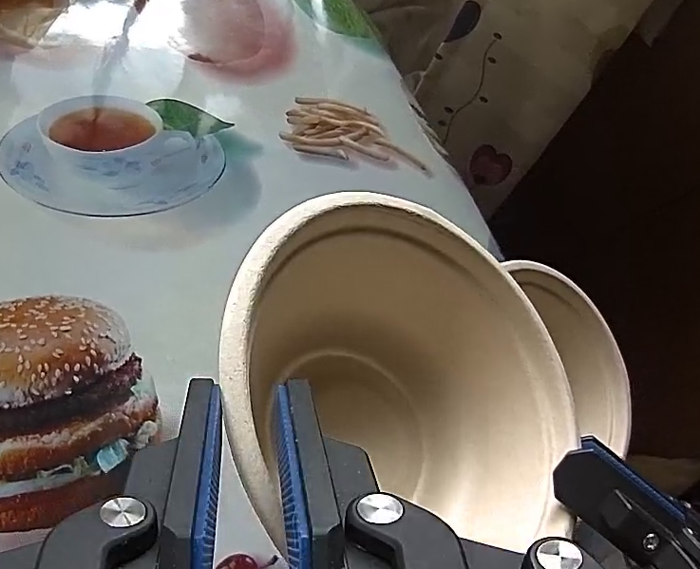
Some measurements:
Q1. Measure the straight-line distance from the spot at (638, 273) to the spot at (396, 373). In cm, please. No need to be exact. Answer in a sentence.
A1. The real-world distance between the spot at (638, 273) and the spot at (396, 373) is approximately 81 centimetres.

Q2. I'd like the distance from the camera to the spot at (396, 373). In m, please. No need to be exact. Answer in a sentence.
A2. Along the camera's viewing axis, the spot at (396, 373) is 0.20 metres out.

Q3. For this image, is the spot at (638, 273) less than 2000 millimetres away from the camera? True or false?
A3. true

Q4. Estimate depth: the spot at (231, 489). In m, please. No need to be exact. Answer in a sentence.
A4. In this image, the depth of the spot at (231, 489) is roughly 0.21 metres.

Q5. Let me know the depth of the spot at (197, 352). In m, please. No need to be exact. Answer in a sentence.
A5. Relative to the camera, the spot at (197, 352) sits at a depth of 0.23 metres.

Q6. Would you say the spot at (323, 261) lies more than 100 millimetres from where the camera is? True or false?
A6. true

